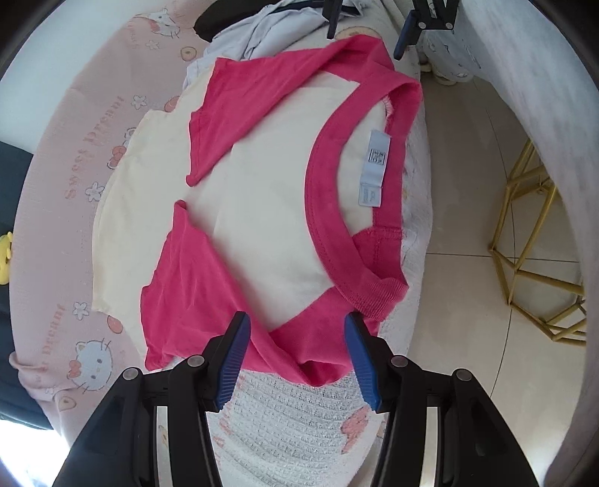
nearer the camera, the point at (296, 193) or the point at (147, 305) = the point at (296, 193)
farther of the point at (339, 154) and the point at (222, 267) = the point at (222, 267)
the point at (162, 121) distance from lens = 0.425 metres
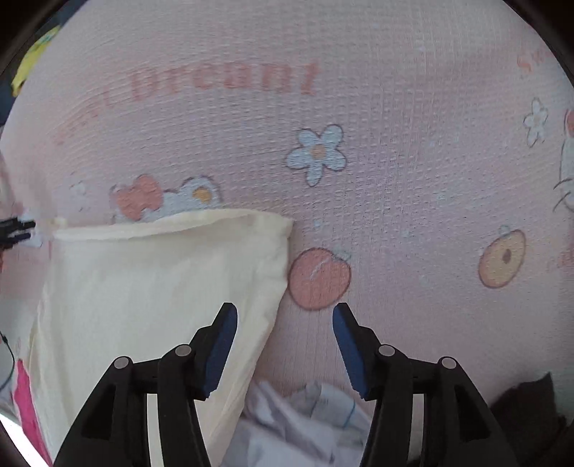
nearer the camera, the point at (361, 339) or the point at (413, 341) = the point at (361, 339)
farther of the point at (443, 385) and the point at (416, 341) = the point at (416, 341)
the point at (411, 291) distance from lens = 0.159 metres
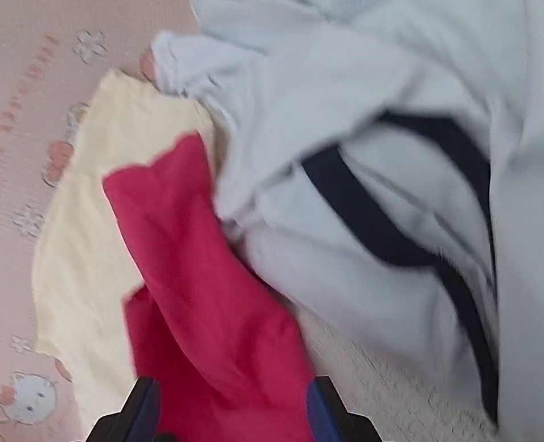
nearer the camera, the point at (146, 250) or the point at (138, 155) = the point at (146, 250)
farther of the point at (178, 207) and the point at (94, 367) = the point at (94, 367)
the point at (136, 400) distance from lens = 0.086 metres
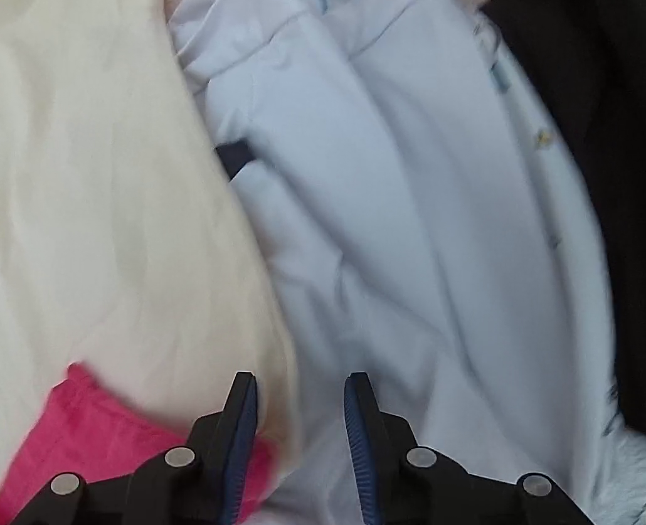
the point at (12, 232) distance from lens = 0.185 metres
